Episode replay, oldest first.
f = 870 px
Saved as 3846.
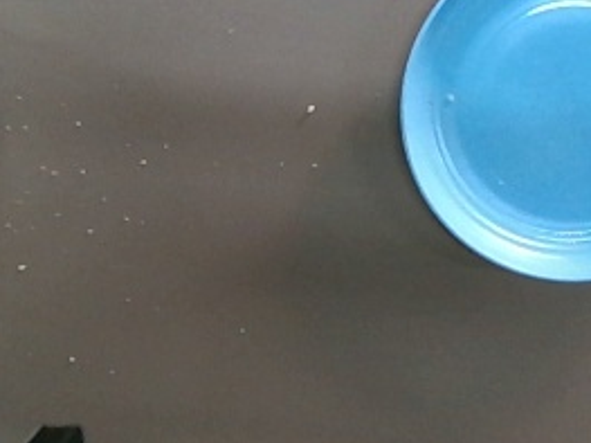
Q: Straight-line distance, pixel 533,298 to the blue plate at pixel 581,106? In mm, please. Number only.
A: 120
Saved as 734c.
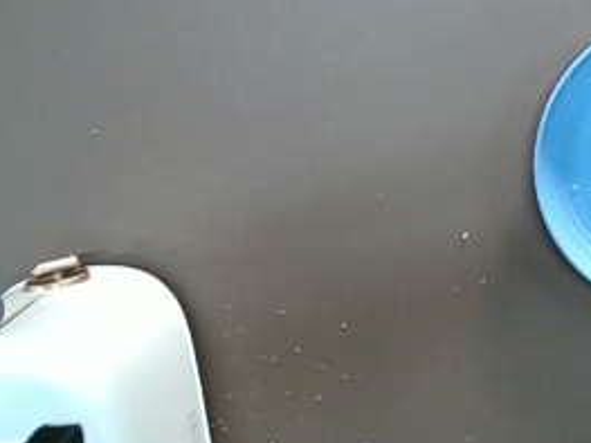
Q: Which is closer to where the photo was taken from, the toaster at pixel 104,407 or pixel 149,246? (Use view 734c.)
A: toaster at pixel 104,407
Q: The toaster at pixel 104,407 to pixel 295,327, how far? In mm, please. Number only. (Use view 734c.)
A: 173
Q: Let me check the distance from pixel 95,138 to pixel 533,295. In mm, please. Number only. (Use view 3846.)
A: 275
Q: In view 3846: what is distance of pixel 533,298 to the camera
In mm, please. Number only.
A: 522
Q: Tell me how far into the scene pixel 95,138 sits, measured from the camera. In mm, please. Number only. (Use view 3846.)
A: 520
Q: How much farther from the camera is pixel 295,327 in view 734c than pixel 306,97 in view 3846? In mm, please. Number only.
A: 111
